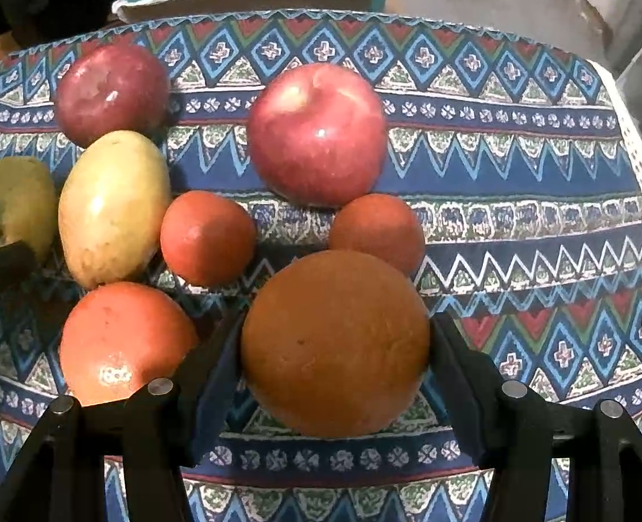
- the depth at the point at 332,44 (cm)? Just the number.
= 21.1
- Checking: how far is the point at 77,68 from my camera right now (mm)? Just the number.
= 147
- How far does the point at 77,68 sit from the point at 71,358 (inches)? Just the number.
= 6.2
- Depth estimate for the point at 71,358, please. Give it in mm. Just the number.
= 117
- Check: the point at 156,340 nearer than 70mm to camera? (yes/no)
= no
